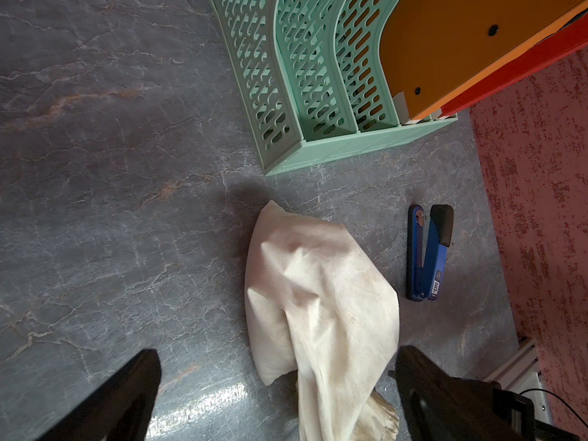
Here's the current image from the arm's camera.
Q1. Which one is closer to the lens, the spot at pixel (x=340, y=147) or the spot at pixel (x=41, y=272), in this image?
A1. Going with the spot at pixel (x=41, y=272).

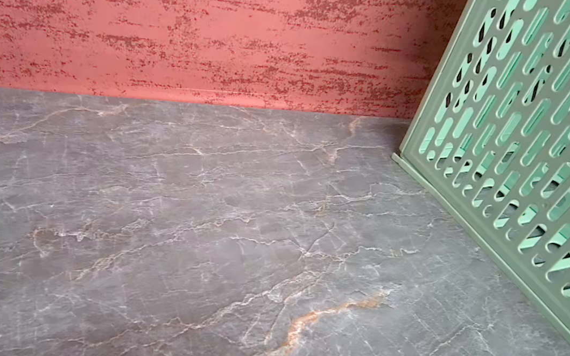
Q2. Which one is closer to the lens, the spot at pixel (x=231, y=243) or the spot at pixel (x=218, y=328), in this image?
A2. Going with the spot at pixel (x=218, y=328).

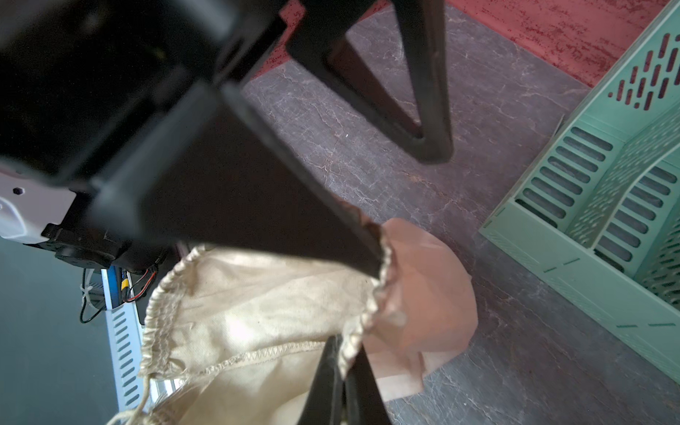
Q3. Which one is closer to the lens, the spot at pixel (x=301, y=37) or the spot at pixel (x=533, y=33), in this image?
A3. Going with the spot at pixel (x=301, y=37).

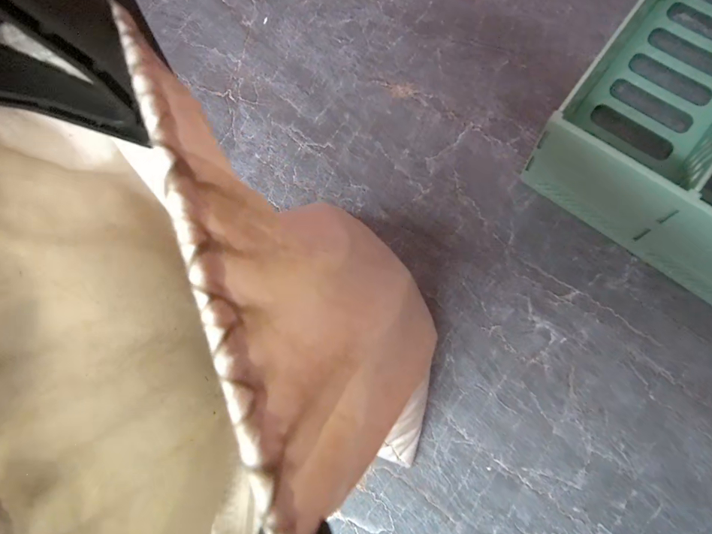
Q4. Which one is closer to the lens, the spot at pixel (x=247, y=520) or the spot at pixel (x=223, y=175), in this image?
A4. Going with the spot at pixel (x=223, y=175).

